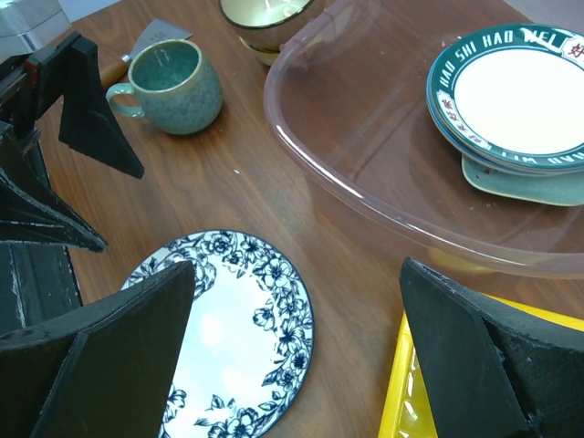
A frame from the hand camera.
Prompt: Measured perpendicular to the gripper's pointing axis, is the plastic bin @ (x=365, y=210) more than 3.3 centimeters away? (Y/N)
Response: Y

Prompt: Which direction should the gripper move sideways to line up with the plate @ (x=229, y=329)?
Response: left

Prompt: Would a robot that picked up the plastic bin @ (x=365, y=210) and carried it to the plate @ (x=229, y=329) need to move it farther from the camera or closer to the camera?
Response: farther

